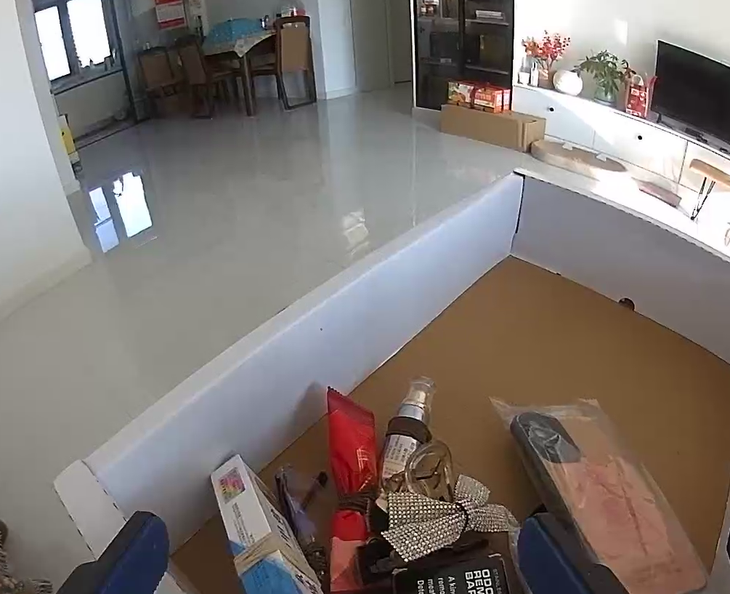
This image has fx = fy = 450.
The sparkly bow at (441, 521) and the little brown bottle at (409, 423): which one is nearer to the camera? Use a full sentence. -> Between the sparkly bow at (441, 521) and the little brown bottle at (409, 423), the one closer to the camera is the sparkly bow.
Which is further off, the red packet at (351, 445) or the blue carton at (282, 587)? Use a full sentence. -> From the camera's viewpoint, the farther of the red packet at (351, 445) and the blue carton at (282, 587) is the red packet.
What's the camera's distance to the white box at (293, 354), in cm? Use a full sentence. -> The camera sees the white box at (293, 354) at a depth of 25.5 cm.
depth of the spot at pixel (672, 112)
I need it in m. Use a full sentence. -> The z-distance from the camera to the spot at pixel (672, 112) is 2.170 m.
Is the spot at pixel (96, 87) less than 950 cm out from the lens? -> yep
